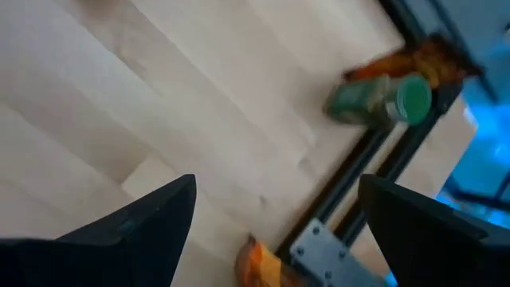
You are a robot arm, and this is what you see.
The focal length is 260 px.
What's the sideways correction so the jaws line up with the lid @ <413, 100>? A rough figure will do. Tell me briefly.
My estimate is 14cm right.

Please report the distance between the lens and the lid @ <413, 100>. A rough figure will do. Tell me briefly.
The depth is 24cm.

